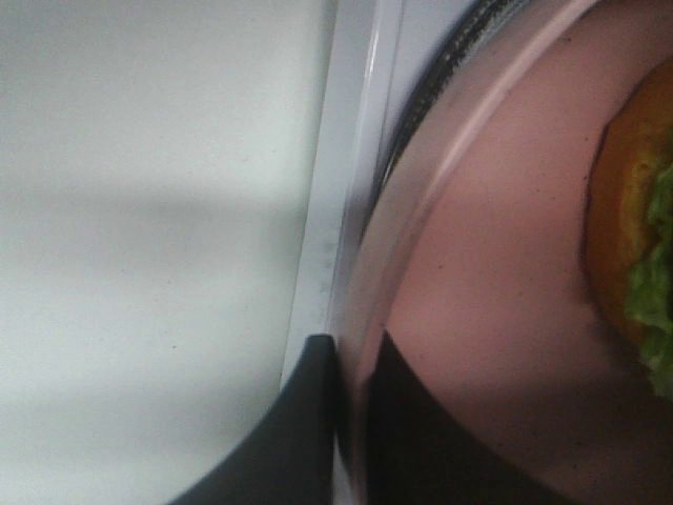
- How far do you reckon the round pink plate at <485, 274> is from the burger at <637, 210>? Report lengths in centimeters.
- 4.0 cm.
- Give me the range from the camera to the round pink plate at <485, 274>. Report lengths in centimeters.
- 13.2 cm.
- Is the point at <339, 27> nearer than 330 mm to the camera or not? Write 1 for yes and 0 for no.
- 1
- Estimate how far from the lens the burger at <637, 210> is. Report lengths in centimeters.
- 13.0 cm.
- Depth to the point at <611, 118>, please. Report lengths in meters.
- 0.133 m.
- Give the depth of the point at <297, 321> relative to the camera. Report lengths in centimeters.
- 19.3 cm.
